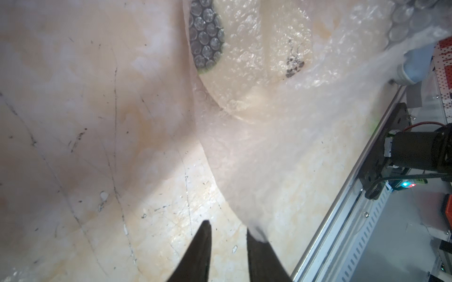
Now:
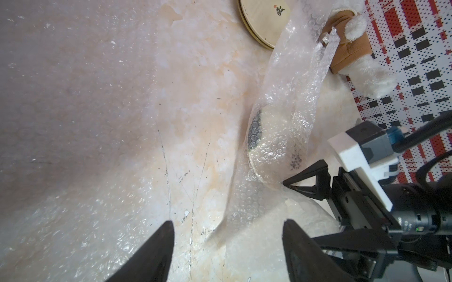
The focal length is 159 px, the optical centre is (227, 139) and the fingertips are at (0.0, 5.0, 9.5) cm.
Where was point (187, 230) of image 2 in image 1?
[116, 218]
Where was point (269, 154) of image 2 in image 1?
[238, 59]
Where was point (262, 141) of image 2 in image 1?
[221, 40]
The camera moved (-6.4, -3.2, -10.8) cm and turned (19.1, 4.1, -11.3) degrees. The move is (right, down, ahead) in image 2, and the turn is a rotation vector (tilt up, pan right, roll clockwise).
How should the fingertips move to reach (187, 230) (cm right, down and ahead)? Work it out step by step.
Match in image 1: (116, 218)
Lens distortion: small
Without the rotation = (116, 218) rotated by (-19.1, -4.1, 11.3) degrees = (42, 273)
Shift in x = 42 − 187 = -145 px
Pixels from centre = 42 − 227 = -185 px
Depth = (focal length × move right − pixels from centre × move ahead) ÷ shift = (159 × (-6.4) − (-185) × (-10.8)) ÷ (-145) = (-1017.6 − 1998) ÷ (-145) = -3015.6 ÷ (-145) = 20.8 cm
Right of the camera ≈ -5.3 cm
Down from the camera ≈ 11.2 cm
Offset = (right, down, depth) − fingertips = (-5.3, 11.2, 20.8) − (0.0, 5.0, 9.5) = (-5.3, 6.2, 11.3) cm
Between the fingers? no
